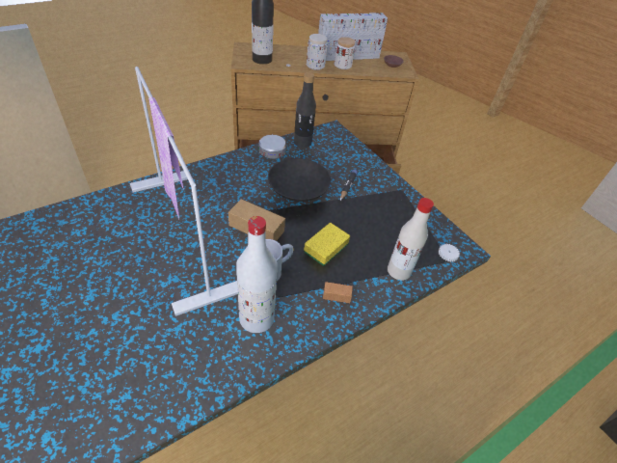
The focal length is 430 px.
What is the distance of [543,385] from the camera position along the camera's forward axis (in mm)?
1869

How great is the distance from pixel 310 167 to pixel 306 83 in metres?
0.24

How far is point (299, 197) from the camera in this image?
1.20m

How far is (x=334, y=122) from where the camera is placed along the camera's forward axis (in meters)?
1.48

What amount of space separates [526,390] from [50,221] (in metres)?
1.91

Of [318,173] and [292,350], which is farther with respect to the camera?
[318,173]

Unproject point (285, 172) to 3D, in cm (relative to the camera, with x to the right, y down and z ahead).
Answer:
(-6.6, -17.3, 124.9)

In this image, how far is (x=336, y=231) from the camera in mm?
1082

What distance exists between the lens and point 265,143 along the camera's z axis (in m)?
1.31

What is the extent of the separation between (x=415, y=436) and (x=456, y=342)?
0.49m

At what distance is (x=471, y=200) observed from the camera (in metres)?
2.67

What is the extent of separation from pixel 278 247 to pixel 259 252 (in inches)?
9.15

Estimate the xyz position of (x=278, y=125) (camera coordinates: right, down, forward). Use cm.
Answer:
(-14.1, -49.2, 198.8)

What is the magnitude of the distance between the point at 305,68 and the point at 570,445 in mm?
1886

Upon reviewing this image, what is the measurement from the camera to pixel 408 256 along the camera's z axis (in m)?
0.97

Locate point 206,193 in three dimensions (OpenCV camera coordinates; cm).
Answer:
(-28.2, -10.6, 118.5)

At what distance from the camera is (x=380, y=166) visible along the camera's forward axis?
4.387 ft

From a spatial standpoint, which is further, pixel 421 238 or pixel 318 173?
pixel 318 173

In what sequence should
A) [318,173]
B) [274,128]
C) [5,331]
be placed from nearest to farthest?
[5,331] → [318,173] → [274,128]

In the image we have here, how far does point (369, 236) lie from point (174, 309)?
518 millimetres

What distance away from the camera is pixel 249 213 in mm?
1076

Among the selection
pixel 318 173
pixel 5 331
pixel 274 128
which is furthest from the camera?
pixel 274 128
